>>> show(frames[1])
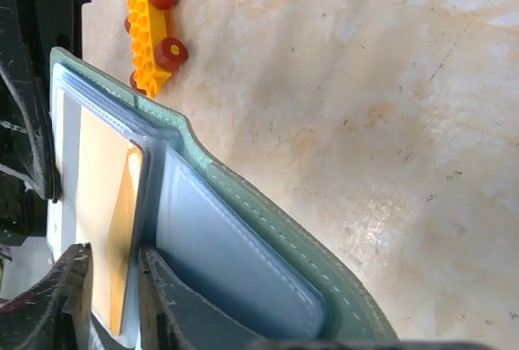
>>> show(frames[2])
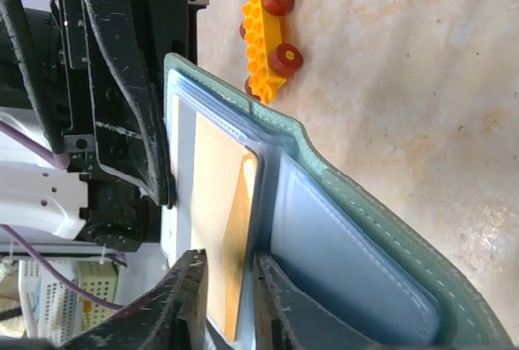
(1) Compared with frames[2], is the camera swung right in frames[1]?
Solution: yes
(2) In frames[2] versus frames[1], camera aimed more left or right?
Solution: left
